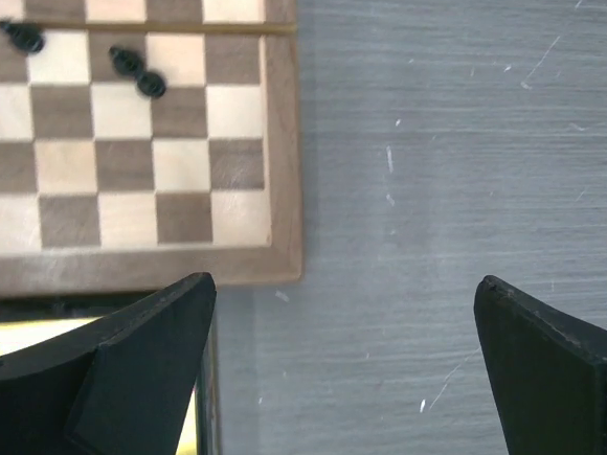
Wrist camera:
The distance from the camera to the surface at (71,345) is 9.2 cm.
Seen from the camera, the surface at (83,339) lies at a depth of 9.5 cm.
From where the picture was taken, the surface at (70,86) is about 25.9 cm away.
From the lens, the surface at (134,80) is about 26.1 cm away.
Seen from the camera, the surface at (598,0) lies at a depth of 30.0 cm.
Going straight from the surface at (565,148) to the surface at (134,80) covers 28.4 cm.
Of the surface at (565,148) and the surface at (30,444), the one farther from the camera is the surface at (565,148).
